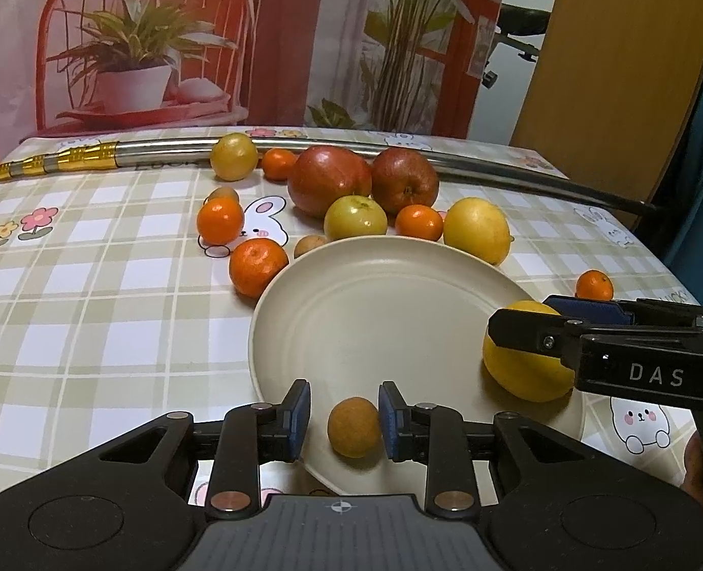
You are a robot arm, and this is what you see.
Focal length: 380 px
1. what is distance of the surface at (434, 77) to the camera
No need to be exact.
approx. 709 mm
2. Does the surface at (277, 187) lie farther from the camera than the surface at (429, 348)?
yes
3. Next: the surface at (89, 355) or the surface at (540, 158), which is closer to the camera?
the surface at (89, 355)
